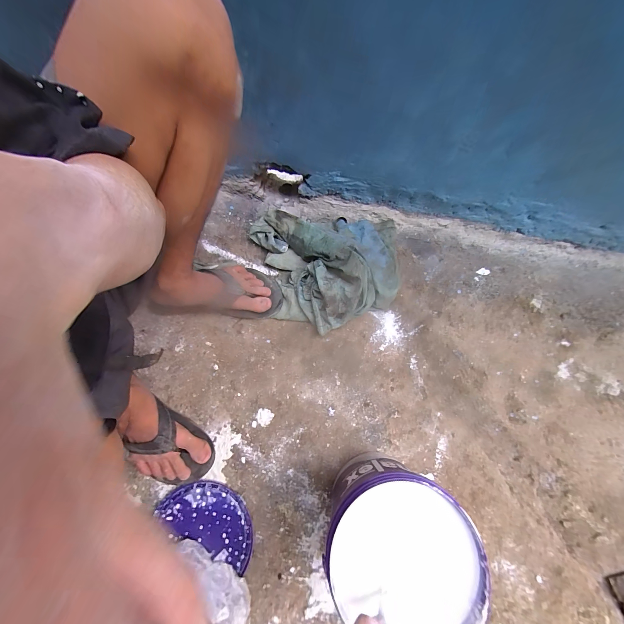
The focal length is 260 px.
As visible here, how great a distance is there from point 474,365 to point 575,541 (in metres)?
0.347

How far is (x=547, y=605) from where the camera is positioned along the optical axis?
45.1 centimetres

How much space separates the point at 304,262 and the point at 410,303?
25.6 cm

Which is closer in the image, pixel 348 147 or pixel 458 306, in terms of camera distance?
pixel 348 147

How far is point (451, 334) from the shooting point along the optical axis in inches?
22.36

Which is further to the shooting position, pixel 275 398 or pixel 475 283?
pixel 475 283

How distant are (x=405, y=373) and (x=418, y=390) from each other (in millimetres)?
42

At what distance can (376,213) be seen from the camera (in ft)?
2.124

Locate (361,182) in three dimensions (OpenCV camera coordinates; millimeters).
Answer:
(109, -285, 582)

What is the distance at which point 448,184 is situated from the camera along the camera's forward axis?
1.812 ft

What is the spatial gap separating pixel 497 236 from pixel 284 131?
0.540m

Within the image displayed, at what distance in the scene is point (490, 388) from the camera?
537 millimetres

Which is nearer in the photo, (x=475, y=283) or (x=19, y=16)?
(x=19, y=16)

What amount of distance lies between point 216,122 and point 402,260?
46.8 centimetres

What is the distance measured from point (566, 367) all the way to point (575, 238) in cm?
29.8

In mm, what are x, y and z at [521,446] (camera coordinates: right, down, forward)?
(408, 263, 515)

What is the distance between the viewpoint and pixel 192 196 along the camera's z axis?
33.0 centimetres

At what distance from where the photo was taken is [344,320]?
53.9 cm

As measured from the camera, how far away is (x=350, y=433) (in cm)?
51.7

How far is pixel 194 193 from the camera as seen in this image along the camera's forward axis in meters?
0.328

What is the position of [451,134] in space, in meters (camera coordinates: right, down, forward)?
(0.243, -0.309, 0.458)
